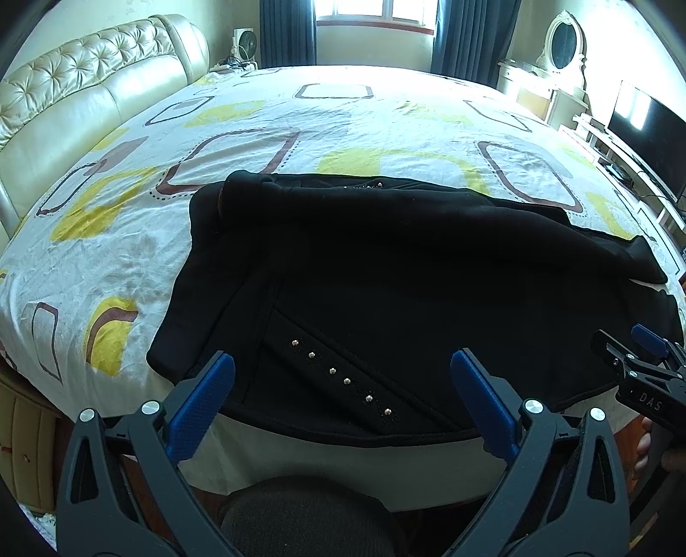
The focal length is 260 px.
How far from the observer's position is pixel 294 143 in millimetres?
384

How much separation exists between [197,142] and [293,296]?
0.440m

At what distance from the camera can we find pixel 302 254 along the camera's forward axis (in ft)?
0.717

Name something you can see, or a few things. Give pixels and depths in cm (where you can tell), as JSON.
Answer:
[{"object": "bed", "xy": [334, 124], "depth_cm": 44.3}, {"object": "cream tufted headboard", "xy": [86, 86]}]

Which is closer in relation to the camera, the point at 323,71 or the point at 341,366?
the point at 341,366

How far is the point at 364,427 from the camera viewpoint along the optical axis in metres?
0.146

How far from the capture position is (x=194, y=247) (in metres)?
0.234

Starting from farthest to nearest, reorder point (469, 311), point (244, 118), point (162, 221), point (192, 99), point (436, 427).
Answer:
point (192, 99) → point (244, 118) → point (162, 221) → point (469, 311) → point (436, 427)

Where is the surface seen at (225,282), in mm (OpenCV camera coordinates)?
(-98, 4, 205)

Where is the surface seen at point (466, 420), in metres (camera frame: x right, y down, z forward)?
(0.083, 0.096, 0.146)

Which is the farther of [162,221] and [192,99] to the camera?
[192,99]

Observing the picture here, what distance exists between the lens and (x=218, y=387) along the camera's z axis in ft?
0.296

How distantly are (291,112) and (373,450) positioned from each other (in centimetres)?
61.0

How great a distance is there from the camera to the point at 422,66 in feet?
6.956

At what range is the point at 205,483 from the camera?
0.116 meters

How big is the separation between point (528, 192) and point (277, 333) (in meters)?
0.412

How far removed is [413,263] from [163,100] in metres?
1.322

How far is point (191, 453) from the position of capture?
0.198 ft
